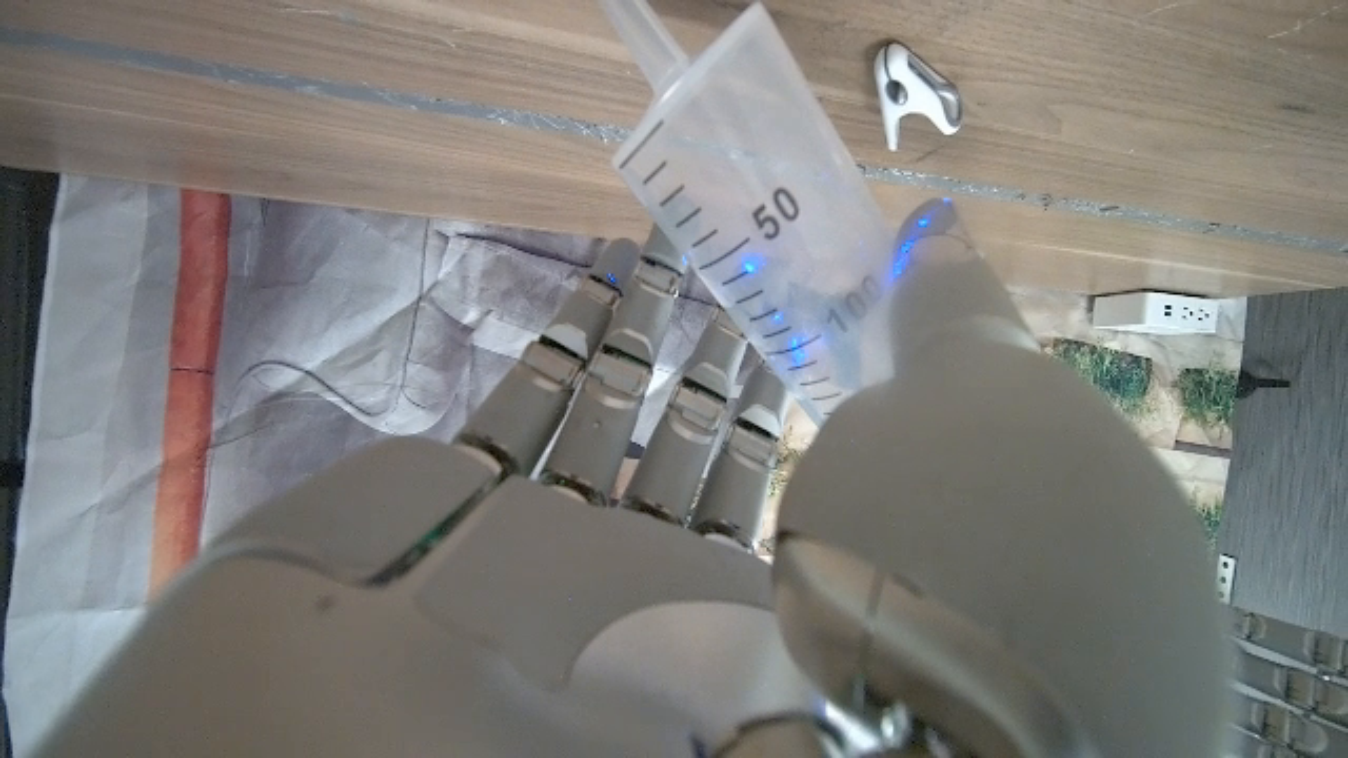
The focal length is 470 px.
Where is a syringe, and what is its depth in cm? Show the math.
Location: (761, 241)
Endpoints: (669, 235), (836, 137)
Size in the image = √((836 − 669)² + (235 − 137)²) = 194 px
Real size ≈ 4.0 cm
Depth = focal length × real size ÷ size in the image = 470 × 4.0 ÷ 194 = 9.7 cm
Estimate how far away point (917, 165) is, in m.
0.324
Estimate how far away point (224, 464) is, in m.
0.489
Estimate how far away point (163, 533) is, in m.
0.476
